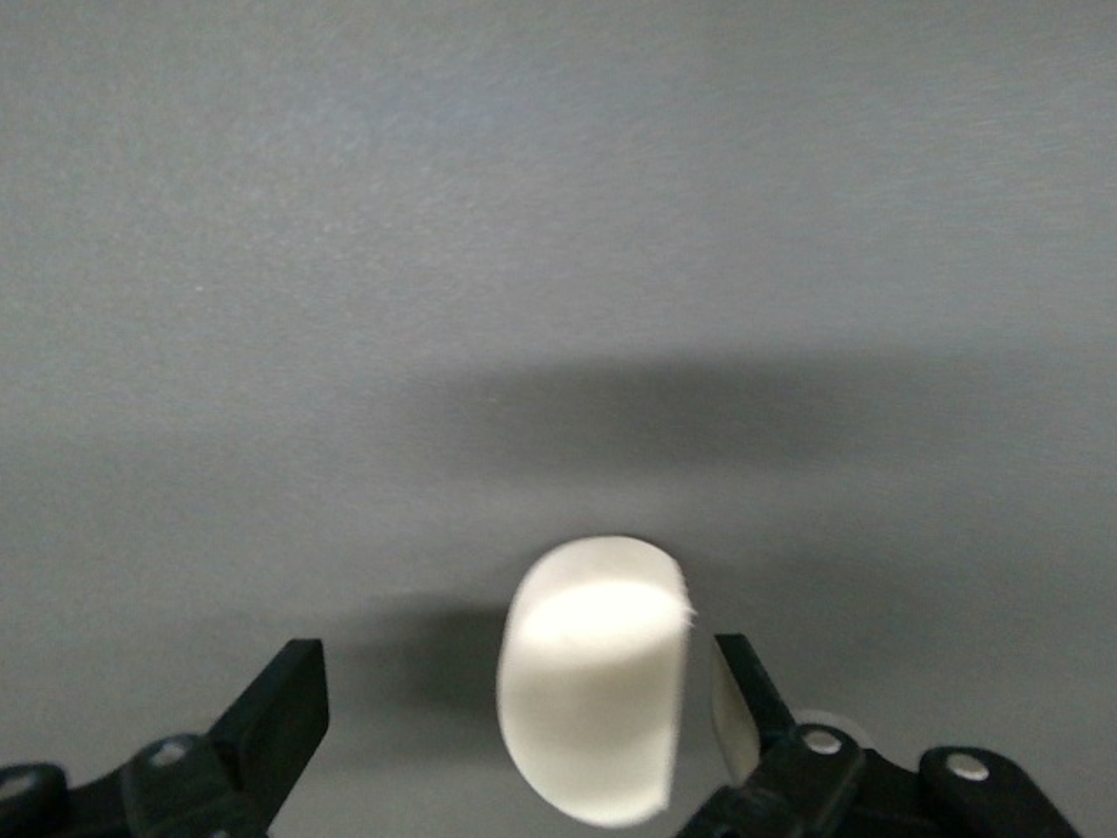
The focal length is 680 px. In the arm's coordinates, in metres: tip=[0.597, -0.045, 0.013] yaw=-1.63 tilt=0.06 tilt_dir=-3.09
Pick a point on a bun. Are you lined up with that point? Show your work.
Bun: pixel (592, 700)
Where the gripper would land: (521, 682)
Gap right in the picture ≈ 0.017 m
Gap up in the picture ≈ 0.000 m
Picture right, in the arm's axes = (cos(yaw), sin(yaw)) = (cos(-1.63), sin(-1.63)) = (-0.059, -0.998)
Picture up, in the arm's axes = (-sin(yaw), cos(yaw)) = (0.998, -0.059)
Move = gap right × picture right + gap up × picture up = 0.017 × (-0.059, -0.998) + 0.000 × (0.998, -0.059) = (-0.001, -0.017) m
Target = tip + move = (0.597, -0.045) + (-0.001, -0.017) = (0.596, -0.062) m
Length of the move = √((-0.001)² + (-0.017)²) = 0.017 m
Lined up (within 0.02 m)? 0.017 < 0.02, so yes
